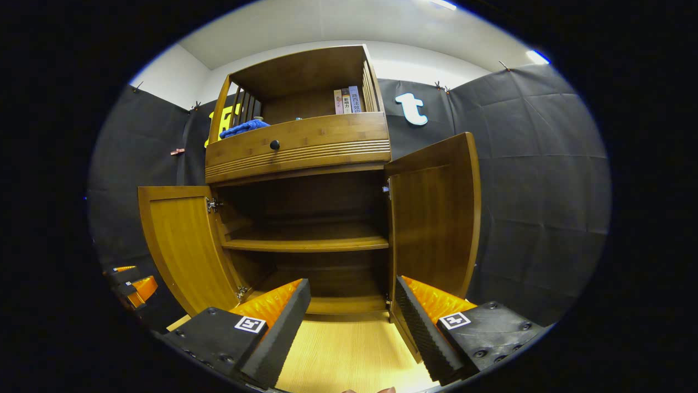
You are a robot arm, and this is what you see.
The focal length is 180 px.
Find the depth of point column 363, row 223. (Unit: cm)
Around 69.7 centimetres
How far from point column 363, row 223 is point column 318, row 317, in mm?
Around 468 millimetres
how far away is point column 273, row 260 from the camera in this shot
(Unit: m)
Around 0.801 metres
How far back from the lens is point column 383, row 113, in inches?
Around 16.7 inches
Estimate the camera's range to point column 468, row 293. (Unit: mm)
Around 805 millimetres
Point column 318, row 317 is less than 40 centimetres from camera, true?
No
